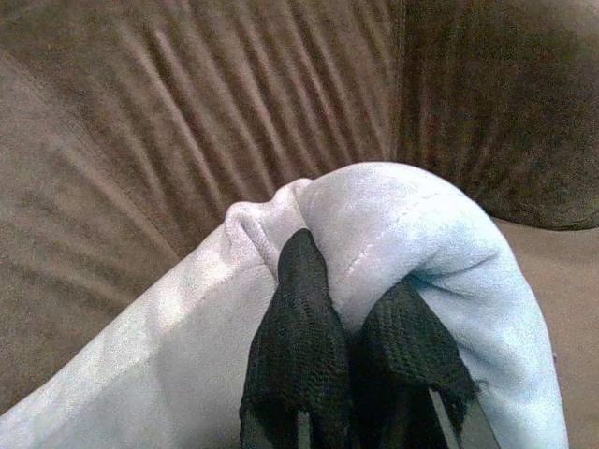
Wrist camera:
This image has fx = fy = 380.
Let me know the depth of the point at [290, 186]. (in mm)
The camera is 139 mm from the point at [290, 186].
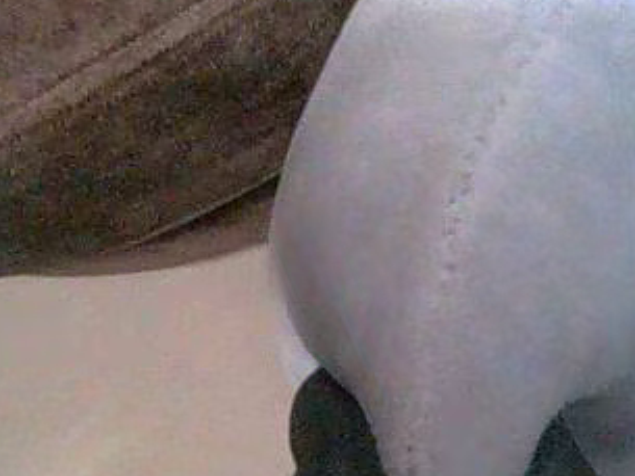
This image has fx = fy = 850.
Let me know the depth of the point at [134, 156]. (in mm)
The camera is 219 mm from the point at [134, 156].
